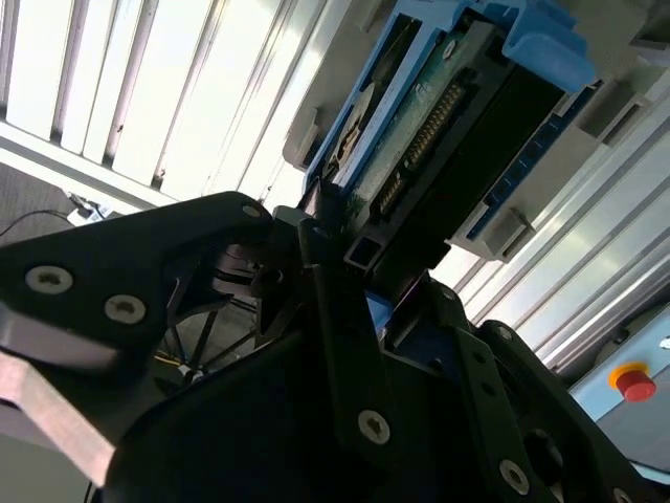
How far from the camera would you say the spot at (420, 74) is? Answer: It's 12.1 cm away.
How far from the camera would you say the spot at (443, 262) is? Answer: It's 37.3 cm away.
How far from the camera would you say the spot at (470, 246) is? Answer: It's 35.6 cm away.
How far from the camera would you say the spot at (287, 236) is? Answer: It's 11.7 cm away.
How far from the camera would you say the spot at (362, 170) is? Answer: It's 13.7 cm away.
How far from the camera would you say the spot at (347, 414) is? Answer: It's 6.5 cm away.
